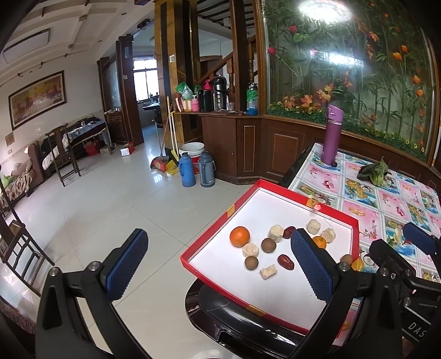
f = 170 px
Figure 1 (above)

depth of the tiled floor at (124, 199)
5.5 ft
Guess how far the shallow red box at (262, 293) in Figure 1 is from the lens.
0.7 ft
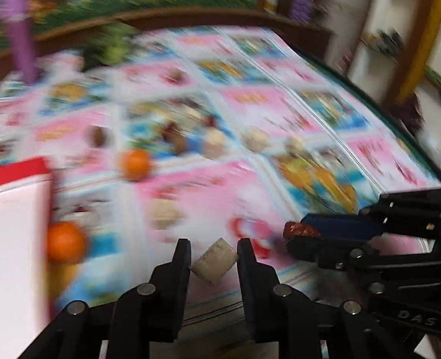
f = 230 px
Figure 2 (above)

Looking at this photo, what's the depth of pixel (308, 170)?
0.8 ft
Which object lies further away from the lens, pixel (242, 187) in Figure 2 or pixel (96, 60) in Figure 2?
Pixel (96, 60) in Figure 2
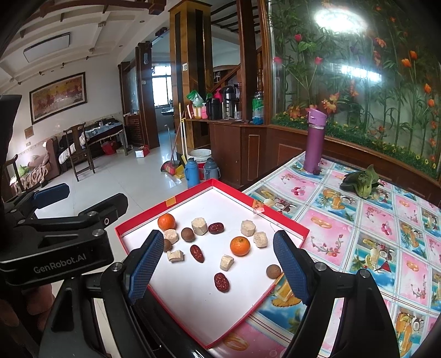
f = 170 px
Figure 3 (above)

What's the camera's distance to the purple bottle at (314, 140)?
1.6 ft
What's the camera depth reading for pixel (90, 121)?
11.1 ft
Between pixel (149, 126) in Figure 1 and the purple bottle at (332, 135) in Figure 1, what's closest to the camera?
The purple bottle at (332, 135) in Figure 1
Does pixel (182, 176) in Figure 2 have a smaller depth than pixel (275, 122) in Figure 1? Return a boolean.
True
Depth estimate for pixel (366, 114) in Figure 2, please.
1.3 ft
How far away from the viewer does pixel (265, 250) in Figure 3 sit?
0.9 ft
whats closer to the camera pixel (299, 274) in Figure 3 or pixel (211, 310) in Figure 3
Pixel (299, 274) in Figure 3
